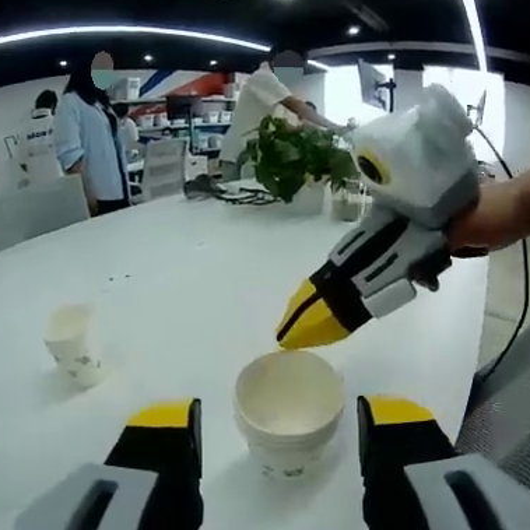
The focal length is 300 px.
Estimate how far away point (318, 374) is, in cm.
19.5
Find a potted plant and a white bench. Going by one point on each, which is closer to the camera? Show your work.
Potted plant: at (301, 155), depth ~ 77.3 cm
White bench: at (174, 274), depth ~ 55.6 cm
Depths: 55.6 < 77.3
Closer to the camera: white bench
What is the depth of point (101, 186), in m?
1.228
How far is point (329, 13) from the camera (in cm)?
321.7
